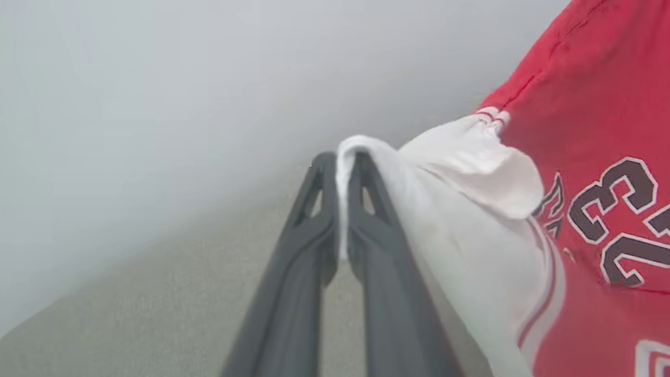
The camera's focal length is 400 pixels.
the depth at the point at (45, 154) (cm)? Roughly is fine. Write numbers in words.
Fifty-seven centimetres.
the depth at the point at (120, 65) (cm)? Roughly is fine. Write numbers in words.
Fifty-three centimetres.
the depth at the point at (252, 180) (cm)? Roughly is fine. Write numbers in words.
Seventy centimetres.
the depth at the point at (322, 127) (cm)? Roughly is fine. Write numbers in words.
Sixty-nine centimetres.
